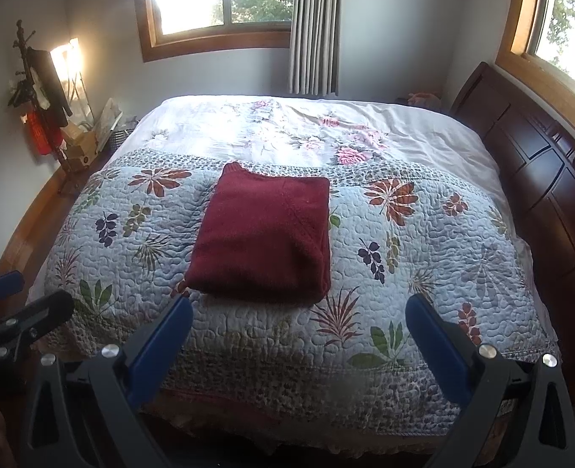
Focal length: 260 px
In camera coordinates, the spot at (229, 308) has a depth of 16.2 in.
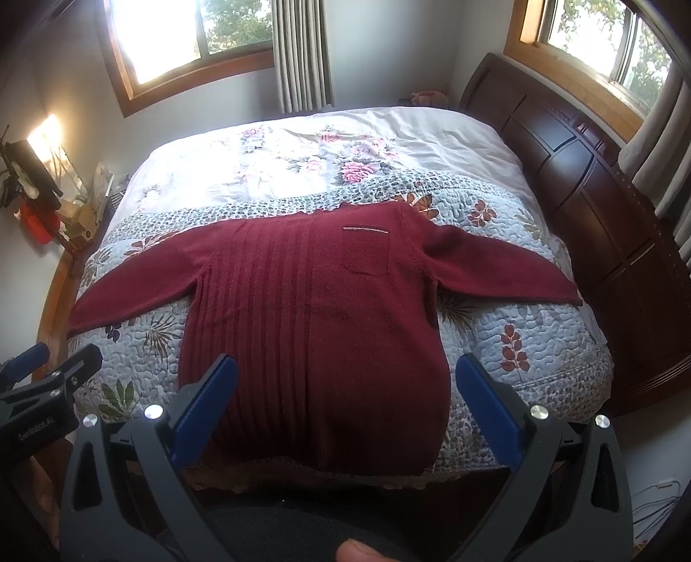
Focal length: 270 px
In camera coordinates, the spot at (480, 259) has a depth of 20.0 in.
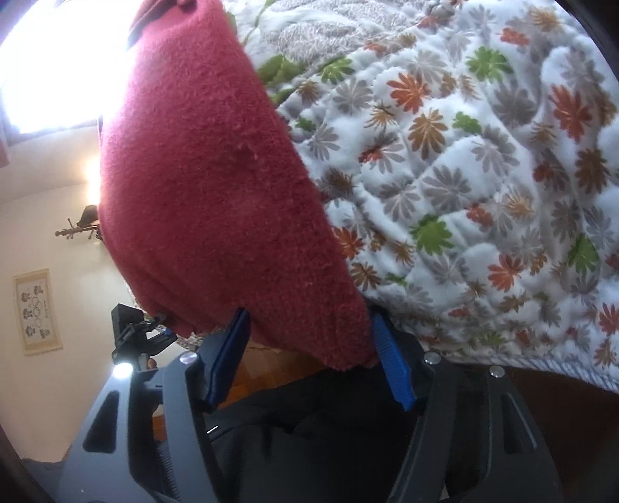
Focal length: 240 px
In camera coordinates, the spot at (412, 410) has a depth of 2.4 in.
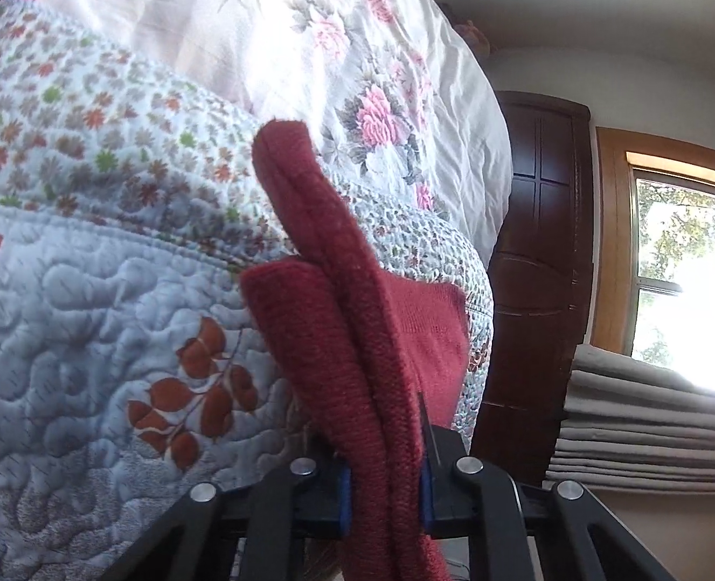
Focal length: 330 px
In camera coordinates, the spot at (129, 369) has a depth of 4.9 in.
